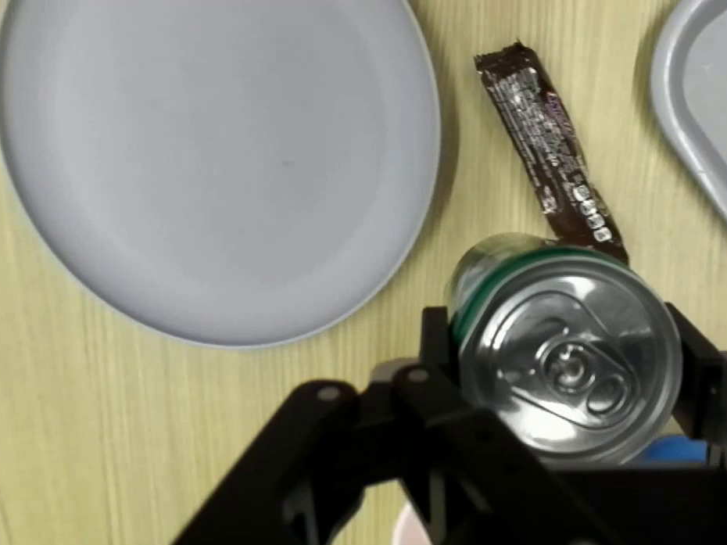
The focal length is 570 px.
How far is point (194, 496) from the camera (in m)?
0.39
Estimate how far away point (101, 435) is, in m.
0.39
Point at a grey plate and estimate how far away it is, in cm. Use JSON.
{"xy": [213, 155], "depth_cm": 34.6}
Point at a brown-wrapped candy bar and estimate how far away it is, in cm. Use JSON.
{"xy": [551, 148], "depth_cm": 30.2}
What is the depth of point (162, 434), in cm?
38.3
